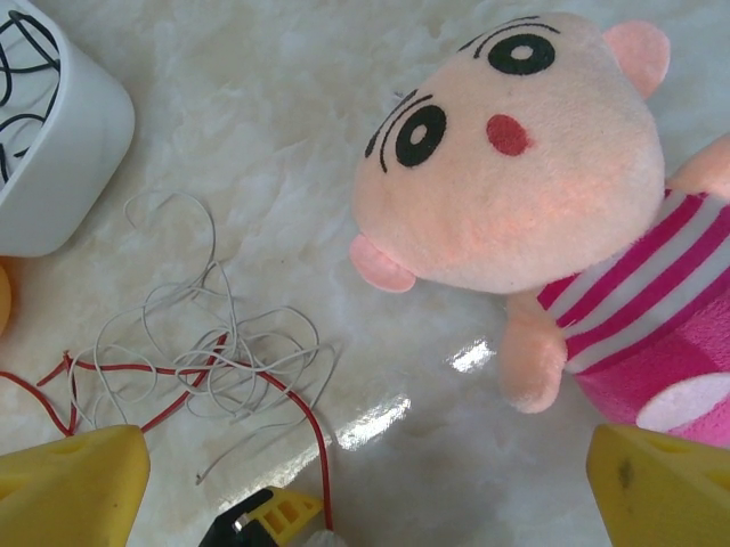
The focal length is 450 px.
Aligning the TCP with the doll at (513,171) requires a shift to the right.
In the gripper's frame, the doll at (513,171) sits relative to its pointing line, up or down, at 1.6 inches up.
